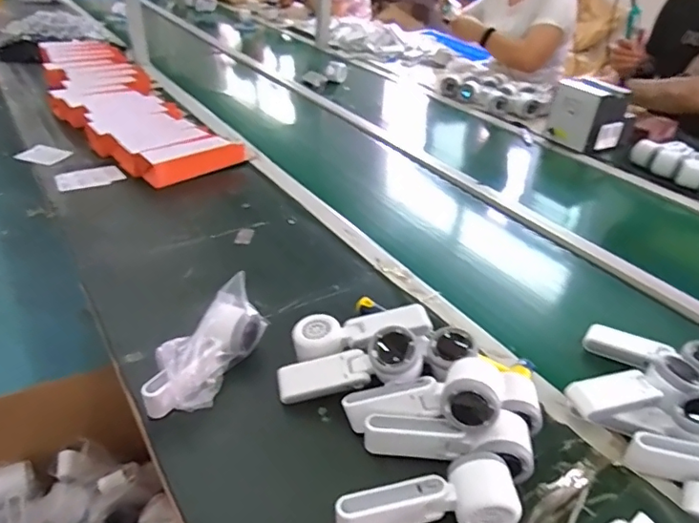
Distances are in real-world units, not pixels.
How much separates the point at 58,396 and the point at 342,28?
1.816 metres

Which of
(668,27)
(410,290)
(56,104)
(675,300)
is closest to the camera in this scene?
(410,290)

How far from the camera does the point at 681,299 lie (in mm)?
924

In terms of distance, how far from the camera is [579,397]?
59.8 cm

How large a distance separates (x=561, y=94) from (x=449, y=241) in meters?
0.822

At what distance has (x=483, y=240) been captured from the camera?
2.411 metres

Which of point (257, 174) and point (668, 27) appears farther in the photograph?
point (668, 27)

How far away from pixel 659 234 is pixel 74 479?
5.797 ft

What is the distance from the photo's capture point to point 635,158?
1.234 m

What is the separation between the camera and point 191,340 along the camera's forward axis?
0.628m

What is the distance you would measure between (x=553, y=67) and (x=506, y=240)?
77.8cm

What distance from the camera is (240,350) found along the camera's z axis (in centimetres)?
65.5

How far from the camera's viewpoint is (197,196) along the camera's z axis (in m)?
1.064

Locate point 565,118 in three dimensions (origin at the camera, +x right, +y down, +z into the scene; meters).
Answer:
(0.518, -0.342, 1.277)

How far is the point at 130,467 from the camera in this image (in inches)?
32.56

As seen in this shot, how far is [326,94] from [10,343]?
1308 millimetres

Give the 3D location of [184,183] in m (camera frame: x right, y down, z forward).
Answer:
(-0.338, -0.160, 1.094)

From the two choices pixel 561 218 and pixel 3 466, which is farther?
pixel 561 218

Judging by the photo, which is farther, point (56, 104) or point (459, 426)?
point (56, 104)

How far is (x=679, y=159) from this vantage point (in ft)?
3.828

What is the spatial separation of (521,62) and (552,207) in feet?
1.615

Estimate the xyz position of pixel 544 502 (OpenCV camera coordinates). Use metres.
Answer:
(0.192, 0.237, 0.525)

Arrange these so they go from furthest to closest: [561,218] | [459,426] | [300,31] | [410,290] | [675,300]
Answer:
[300,31], [561,218], [675,300], [410,290], [459,426]
